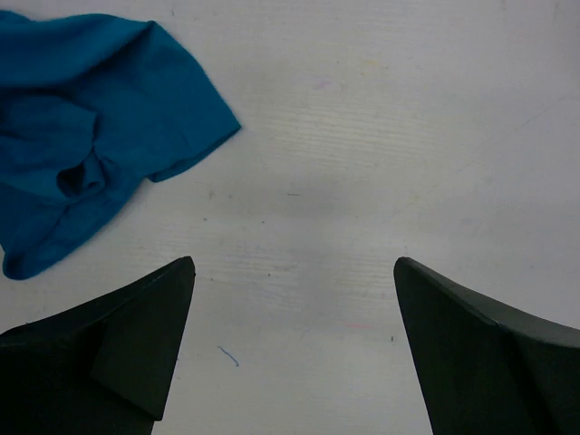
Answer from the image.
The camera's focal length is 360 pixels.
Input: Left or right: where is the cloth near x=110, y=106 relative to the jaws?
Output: left
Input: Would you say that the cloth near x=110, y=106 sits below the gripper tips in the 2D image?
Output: no
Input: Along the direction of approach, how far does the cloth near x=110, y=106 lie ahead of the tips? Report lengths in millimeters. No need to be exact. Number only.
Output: 150
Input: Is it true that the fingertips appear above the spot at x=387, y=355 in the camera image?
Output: yes
